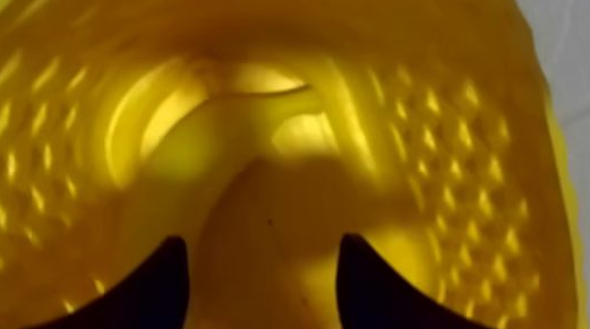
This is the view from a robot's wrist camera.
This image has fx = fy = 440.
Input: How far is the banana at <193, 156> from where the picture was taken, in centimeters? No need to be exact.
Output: approximately 20 cm
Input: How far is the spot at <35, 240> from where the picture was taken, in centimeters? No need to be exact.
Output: approximately 14 cm
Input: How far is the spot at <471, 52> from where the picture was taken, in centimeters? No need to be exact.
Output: approximately 13 cm
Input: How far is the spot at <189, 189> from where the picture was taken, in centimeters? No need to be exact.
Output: approximately 21 cm
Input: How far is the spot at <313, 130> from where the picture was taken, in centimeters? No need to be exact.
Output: approximately 21 cm
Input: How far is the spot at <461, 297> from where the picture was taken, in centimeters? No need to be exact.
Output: approximately 19 cm
